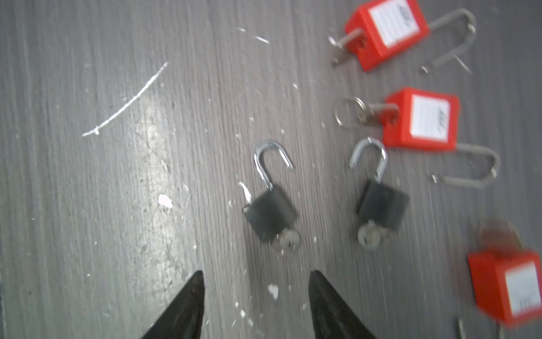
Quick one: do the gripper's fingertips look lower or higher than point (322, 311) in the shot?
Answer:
In the shot, the gripper's fingertips appear higher than point (322, 311).
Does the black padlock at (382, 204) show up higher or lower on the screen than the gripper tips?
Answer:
In the picture, the black padlock at (382, 204) appears higher than the gripper tips.
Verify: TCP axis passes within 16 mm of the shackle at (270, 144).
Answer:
No.
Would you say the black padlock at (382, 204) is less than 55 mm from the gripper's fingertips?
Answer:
No.
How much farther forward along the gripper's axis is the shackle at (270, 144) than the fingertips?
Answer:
Still 80 mm.
